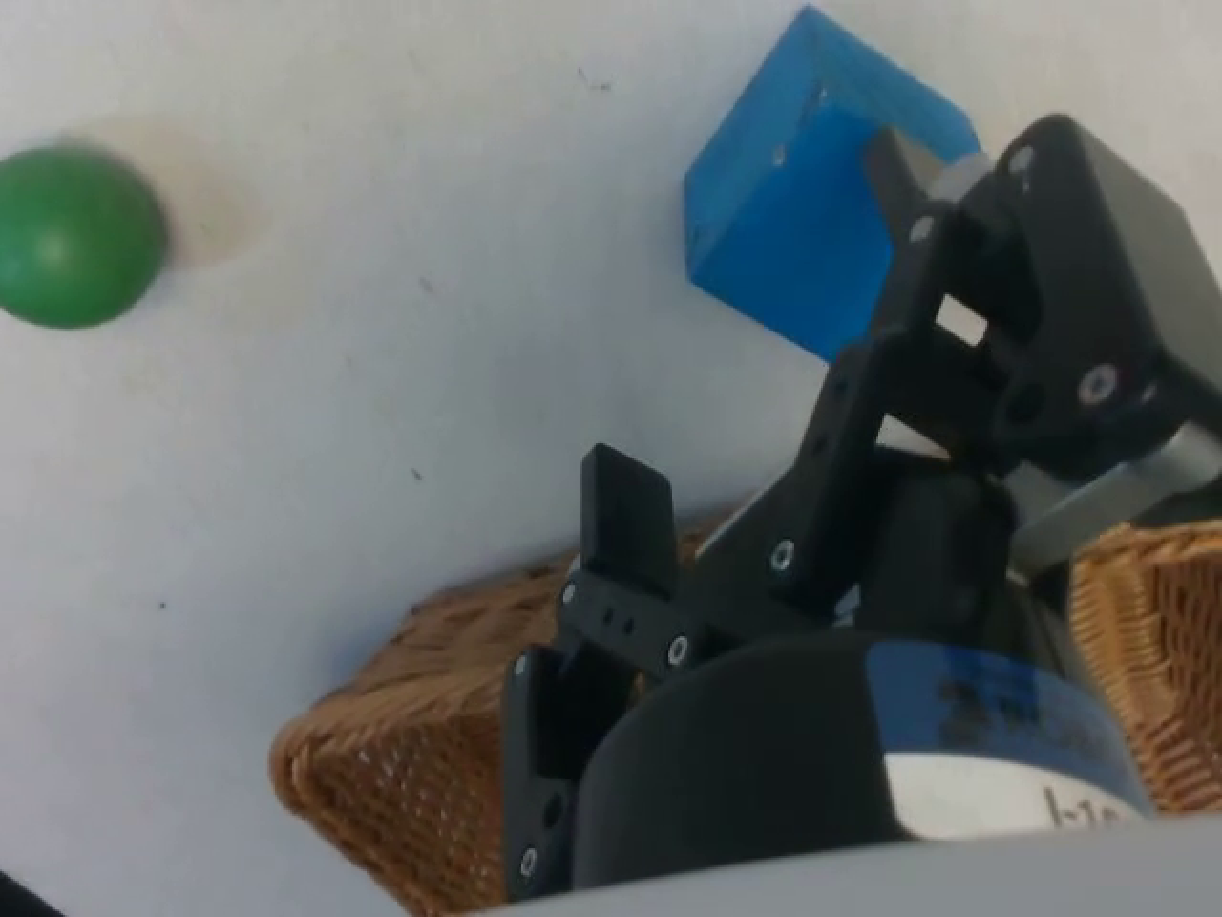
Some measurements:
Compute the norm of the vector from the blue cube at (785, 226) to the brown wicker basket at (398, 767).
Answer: About 242 mm, straight-line.
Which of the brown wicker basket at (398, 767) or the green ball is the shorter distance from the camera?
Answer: I'd say the green ball.
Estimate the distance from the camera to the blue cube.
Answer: It's about 238 mm away.
